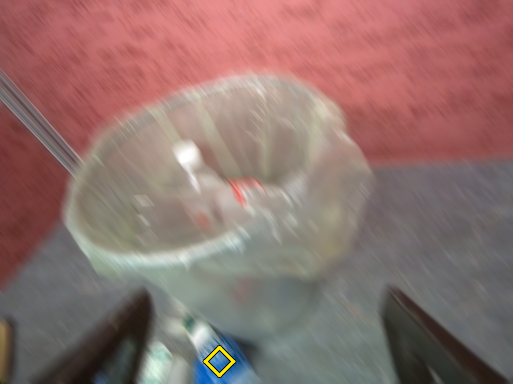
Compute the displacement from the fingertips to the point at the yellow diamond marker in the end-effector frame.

5.3 centimeters left, 24.3 centimeters down and 10.0 centimeters forward.

